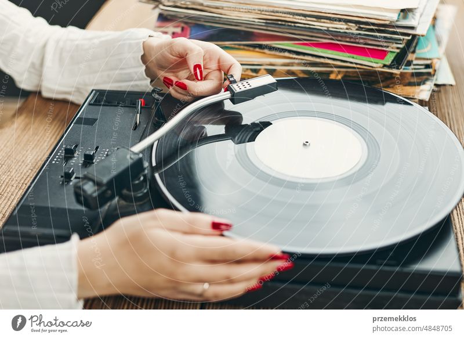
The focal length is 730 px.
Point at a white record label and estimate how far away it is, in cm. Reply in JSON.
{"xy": [310, 147], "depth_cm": 65.3}
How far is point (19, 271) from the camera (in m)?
0.57
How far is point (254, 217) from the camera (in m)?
0.57
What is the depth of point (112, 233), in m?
0.57
